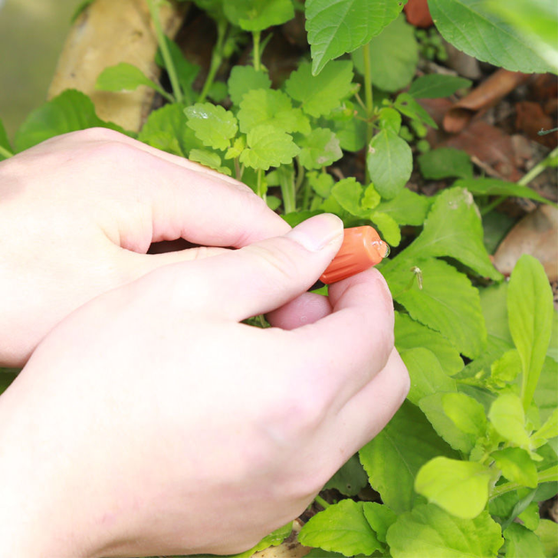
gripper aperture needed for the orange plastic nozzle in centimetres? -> That'd be about 1.2 cm.
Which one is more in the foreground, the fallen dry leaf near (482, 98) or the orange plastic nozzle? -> Looks like the orange plastic nozzle.
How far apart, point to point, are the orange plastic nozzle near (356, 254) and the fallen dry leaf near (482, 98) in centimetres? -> They're about 17.9 cm apart.
